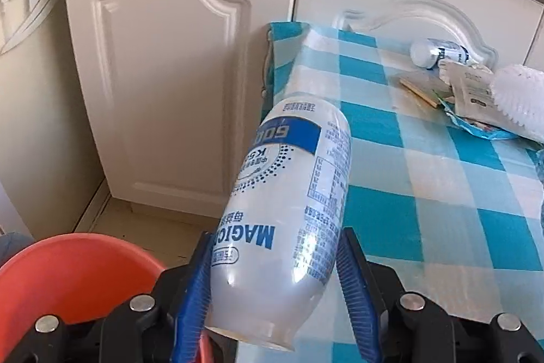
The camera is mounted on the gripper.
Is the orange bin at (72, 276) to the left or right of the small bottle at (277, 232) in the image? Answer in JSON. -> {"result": "left"}
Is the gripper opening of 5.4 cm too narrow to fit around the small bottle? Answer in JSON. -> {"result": false}
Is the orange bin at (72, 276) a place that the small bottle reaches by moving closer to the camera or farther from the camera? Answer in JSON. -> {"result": "farther"}
